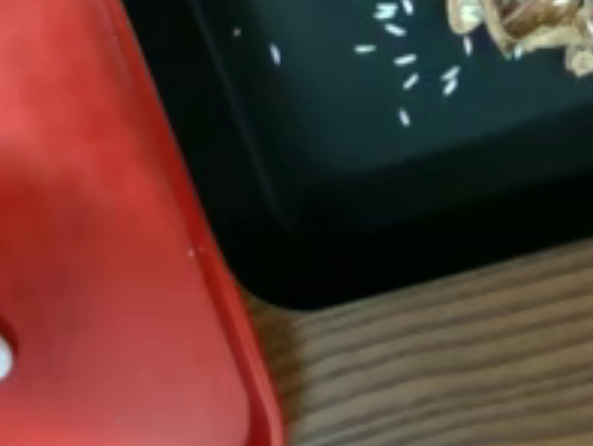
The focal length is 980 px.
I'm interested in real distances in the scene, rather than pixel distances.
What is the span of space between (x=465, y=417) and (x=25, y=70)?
200 mm

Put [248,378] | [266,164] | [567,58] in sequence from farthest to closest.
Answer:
[248,378] → [266,164] → [567,58]

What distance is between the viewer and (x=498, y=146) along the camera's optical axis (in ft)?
1.066

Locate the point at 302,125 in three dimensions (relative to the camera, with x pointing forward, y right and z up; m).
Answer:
(0.335, 0.002, 0.034)

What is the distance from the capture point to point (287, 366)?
369 millimetres

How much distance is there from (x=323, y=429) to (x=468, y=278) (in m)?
0.081

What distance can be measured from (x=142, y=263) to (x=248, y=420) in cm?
7.1

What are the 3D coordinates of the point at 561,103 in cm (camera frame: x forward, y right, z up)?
(31.6, 8.3, 3.8)

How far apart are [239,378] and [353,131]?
0.105 meters

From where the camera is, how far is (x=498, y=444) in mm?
364

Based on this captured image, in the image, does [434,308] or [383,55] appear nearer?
[383,55]

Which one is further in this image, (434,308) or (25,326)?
(25,326)

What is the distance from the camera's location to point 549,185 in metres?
0.324

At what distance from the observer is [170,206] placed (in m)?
0.354

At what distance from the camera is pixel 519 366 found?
0.352 m

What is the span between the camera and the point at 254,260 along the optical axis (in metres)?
0.329

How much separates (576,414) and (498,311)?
1.76 inches

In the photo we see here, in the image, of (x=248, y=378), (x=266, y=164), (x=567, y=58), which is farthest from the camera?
(x=248, y=378)

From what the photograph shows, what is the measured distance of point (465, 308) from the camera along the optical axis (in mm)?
349

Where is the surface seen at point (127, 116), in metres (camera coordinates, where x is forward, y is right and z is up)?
(0.345, -0.060, 0.038)

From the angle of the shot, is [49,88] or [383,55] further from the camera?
[49,88]

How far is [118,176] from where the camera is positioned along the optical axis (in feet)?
1.160

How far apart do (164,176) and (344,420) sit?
0.111 metres
